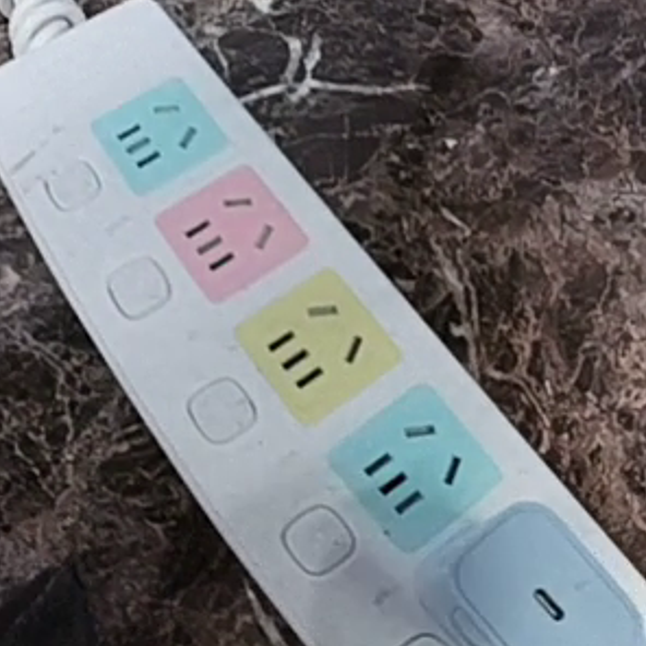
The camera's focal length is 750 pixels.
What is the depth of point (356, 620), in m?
0.16
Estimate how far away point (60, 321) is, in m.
0.22
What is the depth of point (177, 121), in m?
0.23
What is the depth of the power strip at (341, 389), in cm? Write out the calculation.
Actual span ≈ 7.7 cm
Edge pixels: (203, 507), (423, 321)
Span in the image = sqrt((423 - 203)^2 + (507 - 321)^2) = 288 px
Depth = focal length * actual span / span in the image = 750 * 7.7 / 288 = 20.1 cm
